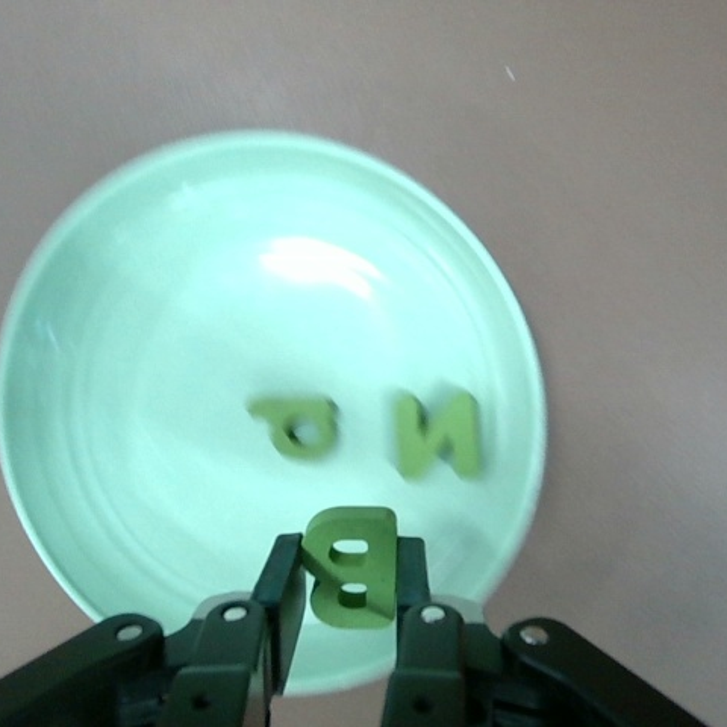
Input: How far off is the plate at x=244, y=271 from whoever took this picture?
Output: 22.2 centimeters.
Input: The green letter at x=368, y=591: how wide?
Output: 2.3 centimeters.
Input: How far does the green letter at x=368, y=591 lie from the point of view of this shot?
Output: 14.7 centimeters.
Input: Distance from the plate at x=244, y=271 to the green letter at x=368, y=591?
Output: 12.9 centimeters.
